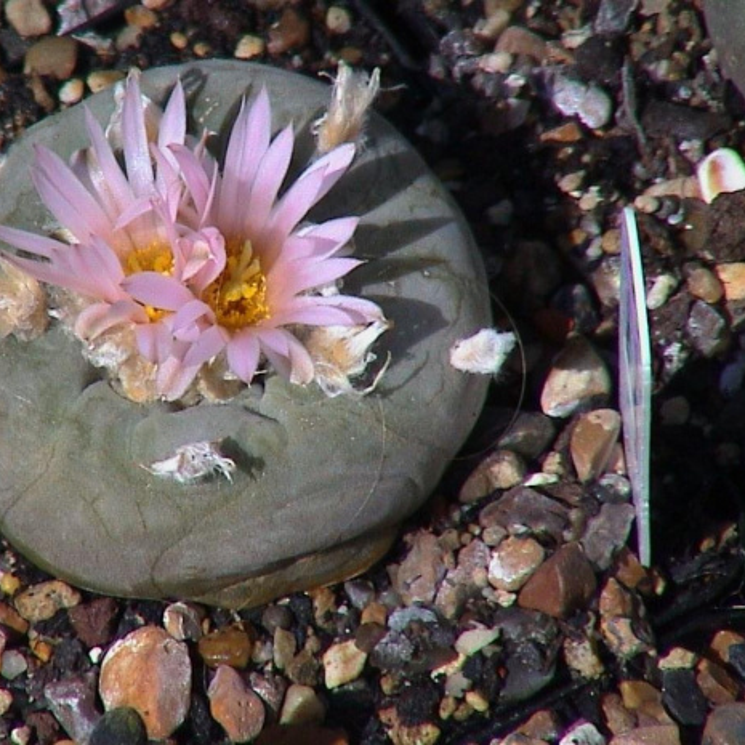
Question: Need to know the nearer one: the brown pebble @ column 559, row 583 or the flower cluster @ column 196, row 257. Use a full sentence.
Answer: Of the flower cluster @ column 196, row 257 and the brown pebble @ column 559, row 583, the one nearer the lens is the flower cluster.

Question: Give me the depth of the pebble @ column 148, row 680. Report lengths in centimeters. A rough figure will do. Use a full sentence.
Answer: The estimated depth of the pebble @ column 148, row 680 from the camera is 24 centimeters.

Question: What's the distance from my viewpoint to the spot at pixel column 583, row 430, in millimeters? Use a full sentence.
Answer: The camera sees the spot at pixel column 583, row 430 at a depth of 256 millimeters.

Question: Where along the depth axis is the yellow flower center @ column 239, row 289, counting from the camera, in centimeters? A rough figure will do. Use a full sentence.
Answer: The range from the camera to the yellow flower center @ column 239, row 289 is 21 centimeters.

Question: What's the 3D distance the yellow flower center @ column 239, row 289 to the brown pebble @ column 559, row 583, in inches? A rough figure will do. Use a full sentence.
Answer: Taking depth into account, the yellow flower center @ column 239, row 289 and the brown pebble @ column 559, row 583 are 3 inches apart.

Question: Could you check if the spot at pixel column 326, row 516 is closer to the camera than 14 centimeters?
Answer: no

